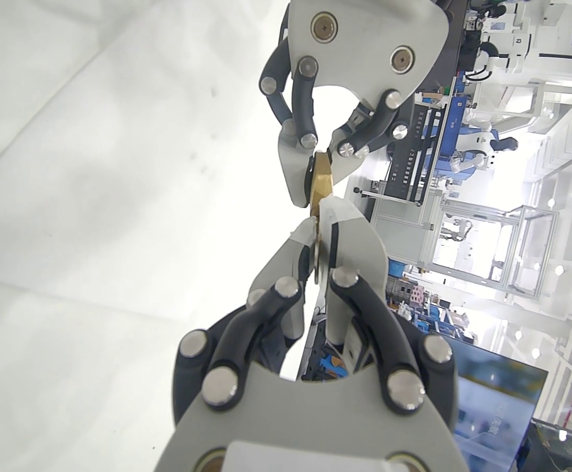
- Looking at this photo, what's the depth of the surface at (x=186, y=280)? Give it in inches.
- 10.9 inches
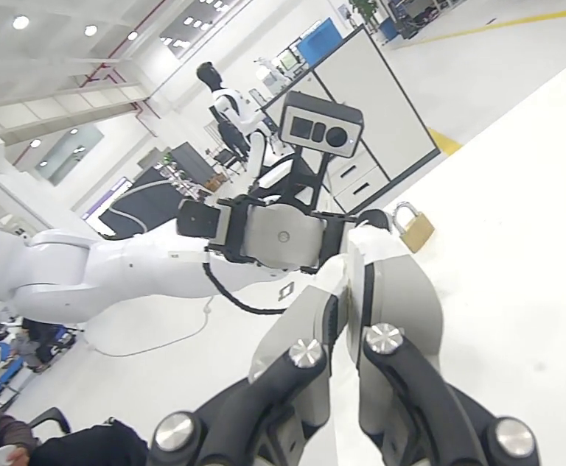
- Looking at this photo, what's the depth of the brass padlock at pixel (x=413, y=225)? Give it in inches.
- 17.0 inches
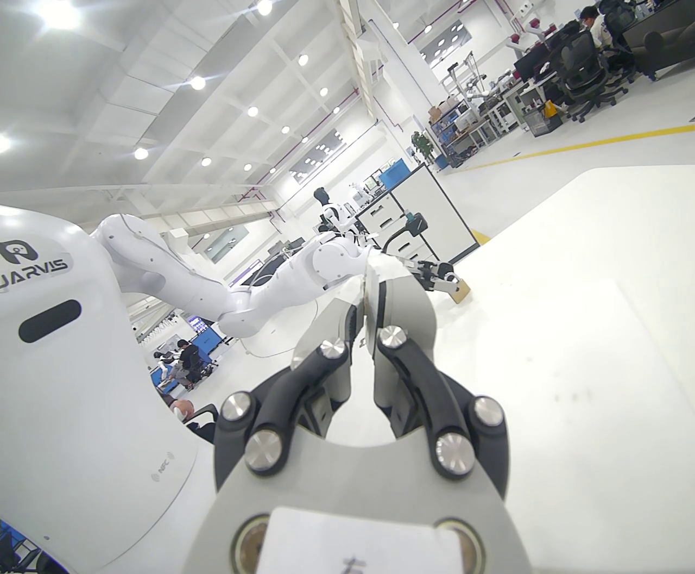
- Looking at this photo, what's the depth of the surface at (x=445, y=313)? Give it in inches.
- 21.4 inches
